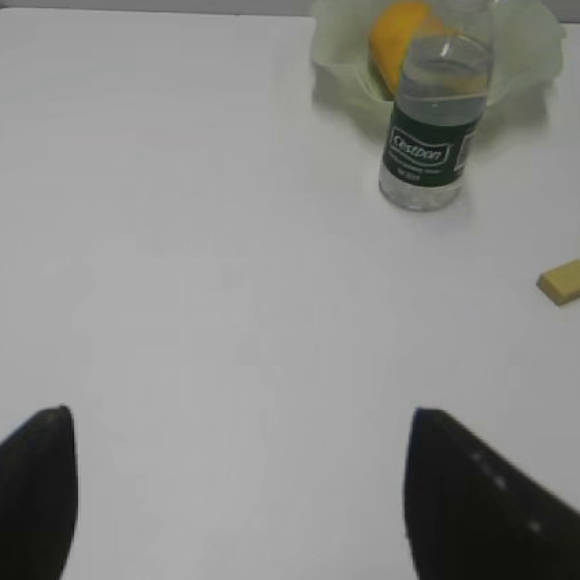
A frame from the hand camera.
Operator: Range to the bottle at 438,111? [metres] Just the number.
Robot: 0.434
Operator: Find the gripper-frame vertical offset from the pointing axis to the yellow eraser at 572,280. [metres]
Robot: down: 0.086
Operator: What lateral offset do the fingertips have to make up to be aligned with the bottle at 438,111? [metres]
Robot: right: 0.133
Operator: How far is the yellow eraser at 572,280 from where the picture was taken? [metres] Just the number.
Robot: 0.434
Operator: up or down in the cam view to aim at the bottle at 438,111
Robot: up
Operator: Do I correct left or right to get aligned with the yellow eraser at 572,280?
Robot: right
